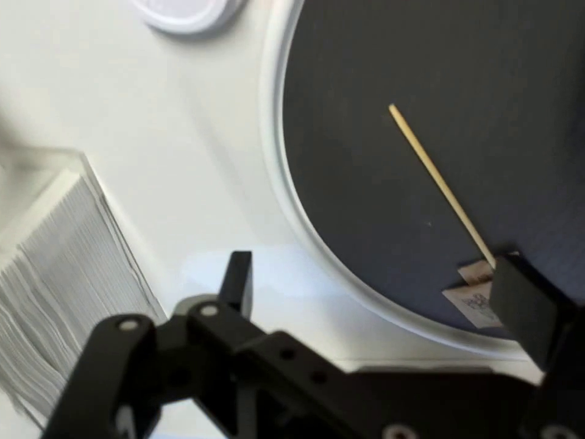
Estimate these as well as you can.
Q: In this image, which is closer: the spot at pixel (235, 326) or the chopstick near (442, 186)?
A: The spot at pixel (235, 326).
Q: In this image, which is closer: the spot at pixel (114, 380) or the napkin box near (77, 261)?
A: The spot at pixel (114, 380).
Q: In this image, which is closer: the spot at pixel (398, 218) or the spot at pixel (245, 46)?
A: The spot at pixel (245, 46).
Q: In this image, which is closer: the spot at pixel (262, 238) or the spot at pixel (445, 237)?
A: The spot at pixel (445, 237).
